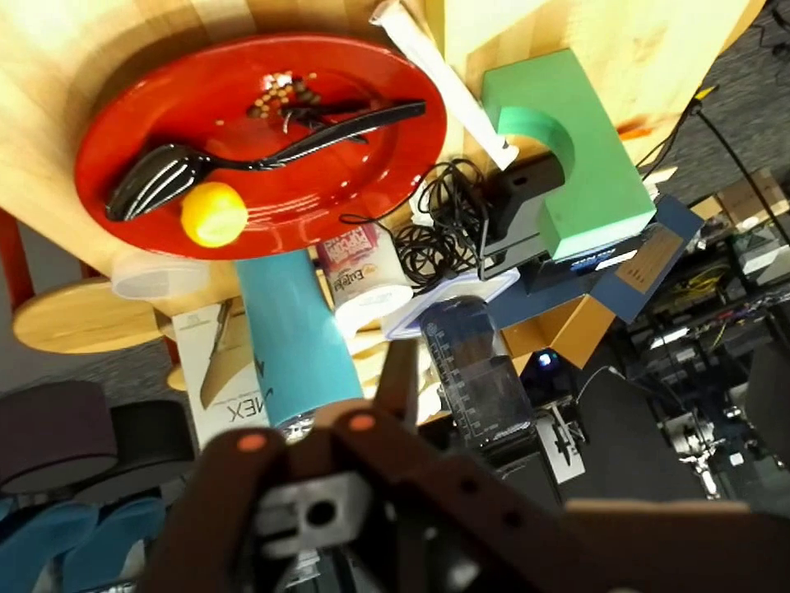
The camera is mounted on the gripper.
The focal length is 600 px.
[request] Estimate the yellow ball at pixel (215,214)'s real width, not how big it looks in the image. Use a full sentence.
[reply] Edge to edge, the yellow ball at pixel (215,214) spans 4.7 cm.
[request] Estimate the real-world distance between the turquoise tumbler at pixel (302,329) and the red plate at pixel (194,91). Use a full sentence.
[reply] From the turquoise tumbler at pixel (302,329) to the red plate at pixel (194,91) it is 25.4 cm.
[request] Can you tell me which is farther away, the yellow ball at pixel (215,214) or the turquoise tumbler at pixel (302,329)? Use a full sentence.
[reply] Of the yellow ball at pixel (215,214) and the turquoise tumbler at pixel (302,329), the camera is farther from the turquoise tumbler.
